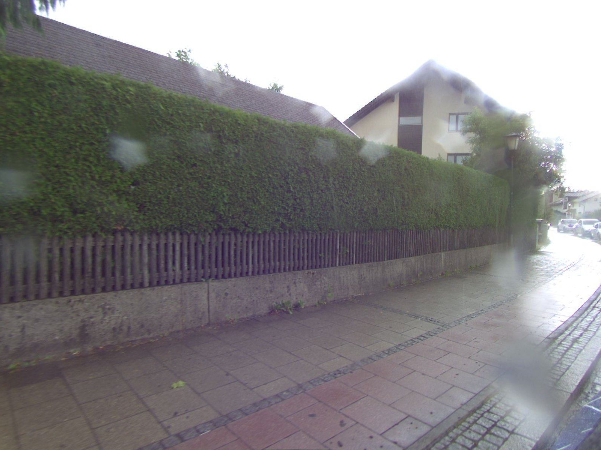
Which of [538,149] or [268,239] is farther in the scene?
[538,149]

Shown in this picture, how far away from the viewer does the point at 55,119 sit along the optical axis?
3322 millimetres

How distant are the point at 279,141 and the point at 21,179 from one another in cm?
293

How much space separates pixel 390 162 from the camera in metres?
6.94

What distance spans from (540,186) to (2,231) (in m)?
17.4

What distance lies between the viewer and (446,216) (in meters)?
8.78

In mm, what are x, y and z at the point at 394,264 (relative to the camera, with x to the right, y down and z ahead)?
(1797, 728, 7152)

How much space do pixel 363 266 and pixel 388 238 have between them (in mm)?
1022

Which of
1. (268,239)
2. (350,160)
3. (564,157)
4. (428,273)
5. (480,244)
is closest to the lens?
(268,239)

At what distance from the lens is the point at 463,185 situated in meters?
9.57

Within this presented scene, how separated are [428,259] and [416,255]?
1.79ft

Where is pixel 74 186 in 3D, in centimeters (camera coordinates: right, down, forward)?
(-209, -35, 343)

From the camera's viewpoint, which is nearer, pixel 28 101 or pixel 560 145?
pixel 28 101

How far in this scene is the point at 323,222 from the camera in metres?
5.70

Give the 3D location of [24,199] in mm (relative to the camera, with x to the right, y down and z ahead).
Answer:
(-2361, -208, 3163)

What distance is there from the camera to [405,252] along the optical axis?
24.8 feet

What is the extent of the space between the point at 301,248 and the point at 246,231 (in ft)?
3.37

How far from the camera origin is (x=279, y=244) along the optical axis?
5201mm

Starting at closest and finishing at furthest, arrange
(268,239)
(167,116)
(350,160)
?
(167,116)
(268,239)
(350,160)

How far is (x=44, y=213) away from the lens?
3.28 m

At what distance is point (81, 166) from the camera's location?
3454 mm

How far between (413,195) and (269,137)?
3.80m

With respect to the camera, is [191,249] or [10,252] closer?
[10,252]
